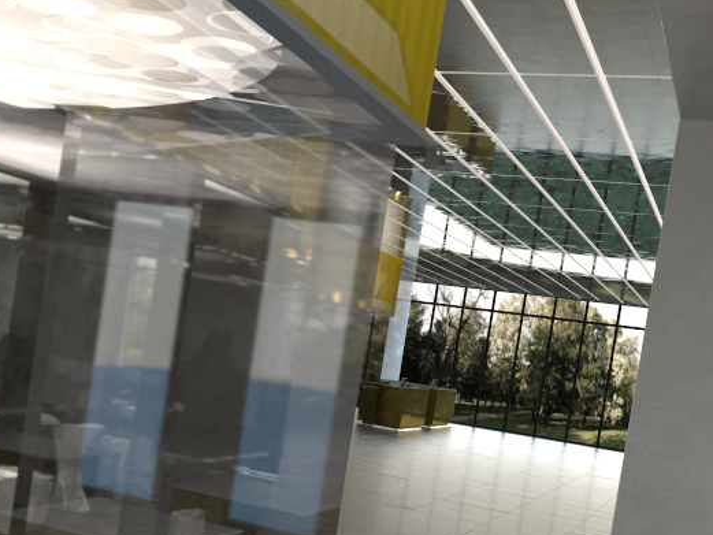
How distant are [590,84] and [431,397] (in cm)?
3382

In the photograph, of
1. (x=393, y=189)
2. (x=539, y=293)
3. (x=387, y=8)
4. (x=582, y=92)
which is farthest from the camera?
(x=539, y=293)

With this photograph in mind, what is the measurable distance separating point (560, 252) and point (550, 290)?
15736 millimetres

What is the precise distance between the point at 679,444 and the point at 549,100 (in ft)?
15.1

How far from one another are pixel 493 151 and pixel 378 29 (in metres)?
13.3

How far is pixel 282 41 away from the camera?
491 centimetres

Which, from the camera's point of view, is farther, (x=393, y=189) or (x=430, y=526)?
(x=393, y=189)

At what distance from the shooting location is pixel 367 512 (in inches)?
774

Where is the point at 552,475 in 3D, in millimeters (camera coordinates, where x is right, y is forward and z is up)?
(5054, 33433, -5649)

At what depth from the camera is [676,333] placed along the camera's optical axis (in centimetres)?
1273

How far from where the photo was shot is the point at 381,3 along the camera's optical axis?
5.89 meters

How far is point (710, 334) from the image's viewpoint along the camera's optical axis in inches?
498

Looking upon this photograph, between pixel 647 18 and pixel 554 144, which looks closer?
pixel 647 18

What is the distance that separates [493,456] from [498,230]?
9767mm

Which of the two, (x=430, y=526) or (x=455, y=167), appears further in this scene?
(x=455, y=167)

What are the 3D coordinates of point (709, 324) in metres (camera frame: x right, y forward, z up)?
(3.31, 12.65, -0.60)

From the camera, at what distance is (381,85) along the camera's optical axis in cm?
606

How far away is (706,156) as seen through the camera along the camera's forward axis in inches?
505

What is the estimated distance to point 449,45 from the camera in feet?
42.6

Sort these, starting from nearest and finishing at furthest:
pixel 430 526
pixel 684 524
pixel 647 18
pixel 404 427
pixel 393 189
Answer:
pixel 647 18 → pixel 684 524 → pixel 430 526 → pixel 393 189 → pixel 404 427

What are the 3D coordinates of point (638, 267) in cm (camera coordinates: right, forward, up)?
(734, 3489, -10)

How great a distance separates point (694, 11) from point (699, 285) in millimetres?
4045

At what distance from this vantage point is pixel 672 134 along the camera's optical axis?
16485 millimetres
